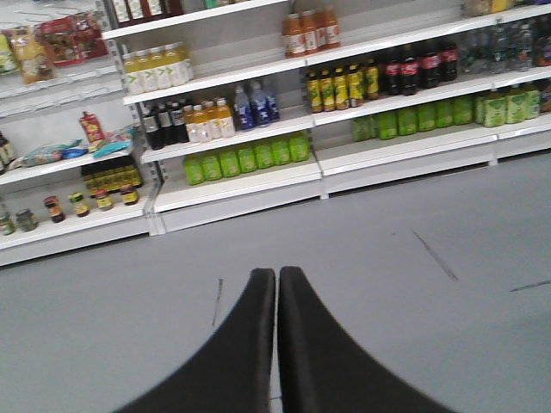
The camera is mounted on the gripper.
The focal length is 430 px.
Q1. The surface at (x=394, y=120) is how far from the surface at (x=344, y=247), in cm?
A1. 91.0 cm

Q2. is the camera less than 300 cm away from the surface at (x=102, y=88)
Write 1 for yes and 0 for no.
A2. 1

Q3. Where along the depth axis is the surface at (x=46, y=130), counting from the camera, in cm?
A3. 242.4 cm

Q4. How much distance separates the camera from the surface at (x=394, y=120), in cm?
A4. 235.4 cm

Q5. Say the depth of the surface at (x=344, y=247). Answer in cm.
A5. 181.0 cm

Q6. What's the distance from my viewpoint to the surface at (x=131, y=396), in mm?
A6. 1317 mm

